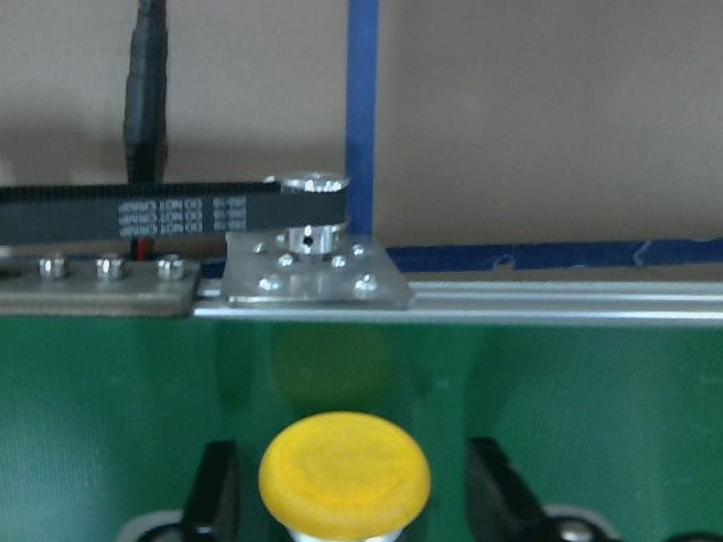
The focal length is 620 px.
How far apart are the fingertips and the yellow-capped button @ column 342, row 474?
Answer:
0.9 in
